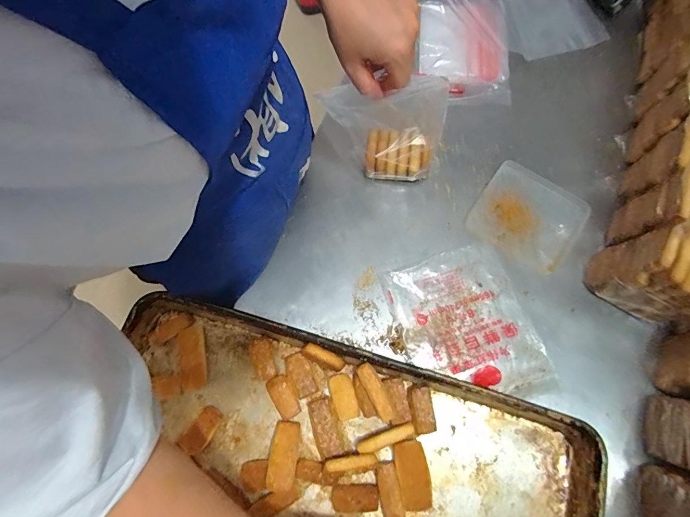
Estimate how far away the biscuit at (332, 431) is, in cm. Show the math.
Opposite edges: (314, 398), (337, 455)
Real size: about 7.8 cm
Apparent size = sqrt((337 - 314)^2 + (455 - 398)^2) = 61 px
Focal length: about 370 px
Distance = focal length * real size / apparent size = 370 * 7.8 / 61 = 47.3 cm
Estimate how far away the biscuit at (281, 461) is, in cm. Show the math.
Opposite edges: (289, 421), (277, 492)
Real size: about 8.8 cm
Apparent size = sqrt((289 - 277)^2 + (492 - 421)^2) = 72 px
Distance = focal length * real size / apparent size = 370 * 8.8 / 72 = 45.2 cm
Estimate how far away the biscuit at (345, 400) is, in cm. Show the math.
Opposite edges: (336, 374), (350, 419)
Real size: about 6.1 cm
Apparent size = sqrt((350 - 336)^2 + (419 - 374)^2) = 47 px
Distance = focal length * real size / apparent size = 370 * 6.1 / 47 = 48.0 cm
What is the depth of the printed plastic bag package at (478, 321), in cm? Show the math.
Opposite edges: (467, 246), (521, 396)
Real size: about 21.8 cm
Apparent size = sqrt((521 - 467)^2 + (396 - 246)^2) = 159 px
Distance = focal length * real size / apparent size = 370 * 21.8 / 159 = 50.7 cm
